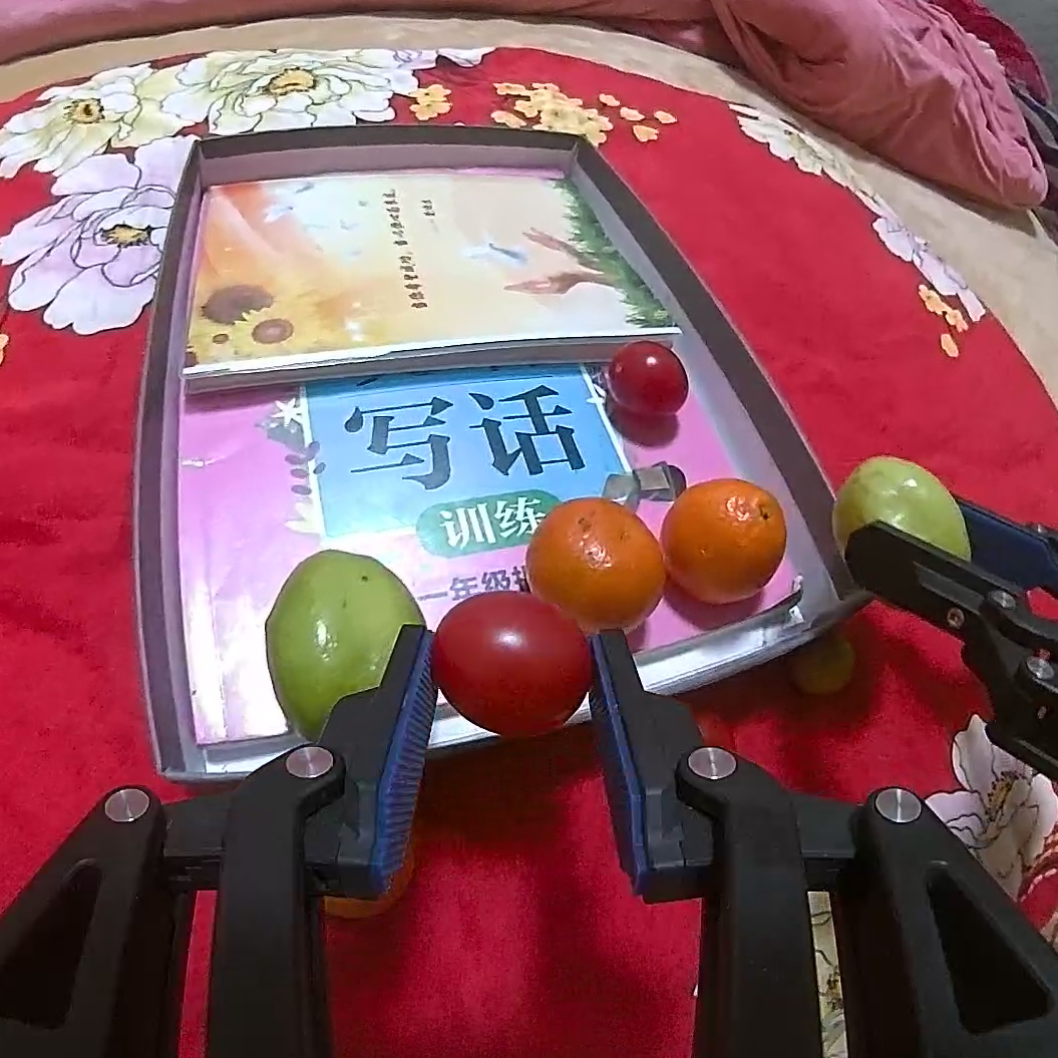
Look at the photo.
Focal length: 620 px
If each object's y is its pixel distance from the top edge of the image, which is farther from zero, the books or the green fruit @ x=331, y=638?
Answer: the green fruit
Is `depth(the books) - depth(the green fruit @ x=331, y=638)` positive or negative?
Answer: positive
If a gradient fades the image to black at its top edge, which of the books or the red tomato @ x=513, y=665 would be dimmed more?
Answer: the books
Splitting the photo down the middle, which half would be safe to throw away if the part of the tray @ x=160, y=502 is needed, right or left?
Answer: right
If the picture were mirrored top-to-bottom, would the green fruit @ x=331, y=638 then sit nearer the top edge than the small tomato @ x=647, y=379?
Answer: yes
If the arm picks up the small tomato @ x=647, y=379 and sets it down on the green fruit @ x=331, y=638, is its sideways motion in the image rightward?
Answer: no
